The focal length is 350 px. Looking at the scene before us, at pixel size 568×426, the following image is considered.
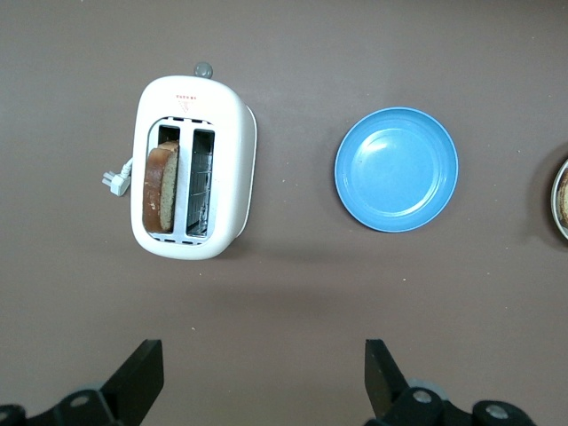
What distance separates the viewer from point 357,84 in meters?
0.549

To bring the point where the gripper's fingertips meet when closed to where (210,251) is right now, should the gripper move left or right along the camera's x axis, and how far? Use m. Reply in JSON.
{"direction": "left", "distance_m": 0.083}

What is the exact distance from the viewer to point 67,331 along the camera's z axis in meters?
0.603

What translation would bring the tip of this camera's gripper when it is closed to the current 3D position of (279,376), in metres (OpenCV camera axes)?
(-0.004, 0.226, 0.452)

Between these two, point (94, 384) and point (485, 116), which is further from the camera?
point (94, 384)

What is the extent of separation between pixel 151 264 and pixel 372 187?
0.395 meters

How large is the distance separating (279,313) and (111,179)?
0.354m

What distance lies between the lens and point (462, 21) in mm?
539

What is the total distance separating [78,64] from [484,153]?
67.3 cm

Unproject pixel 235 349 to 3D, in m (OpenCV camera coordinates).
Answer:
(-0.091, 0.235, 0.609)

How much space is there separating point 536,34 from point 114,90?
2.226 feet

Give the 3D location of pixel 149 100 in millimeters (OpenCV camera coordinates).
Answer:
(-156, -132, 390)

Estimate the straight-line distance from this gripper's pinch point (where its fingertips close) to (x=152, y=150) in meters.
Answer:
0.282

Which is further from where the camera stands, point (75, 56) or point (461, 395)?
point (461, 395)

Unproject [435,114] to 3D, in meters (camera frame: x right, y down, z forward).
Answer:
(0.242, -0.167, 0.557)

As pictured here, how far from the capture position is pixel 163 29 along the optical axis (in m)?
0.536

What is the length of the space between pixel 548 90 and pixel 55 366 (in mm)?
967

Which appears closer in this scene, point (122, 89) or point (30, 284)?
point (122, 89)

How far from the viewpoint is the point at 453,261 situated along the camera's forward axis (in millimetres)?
590

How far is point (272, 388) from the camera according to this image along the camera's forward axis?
2.033ft

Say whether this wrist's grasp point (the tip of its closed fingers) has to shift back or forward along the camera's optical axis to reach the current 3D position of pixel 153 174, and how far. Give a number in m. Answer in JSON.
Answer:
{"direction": "forward", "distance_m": 0.198}

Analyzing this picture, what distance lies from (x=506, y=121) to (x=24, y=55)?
0.781m

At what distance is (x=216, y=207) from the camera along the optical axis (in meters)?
0.410

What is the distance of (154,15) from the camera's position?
0.533 m

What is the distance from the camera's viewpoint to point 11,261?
0.584m
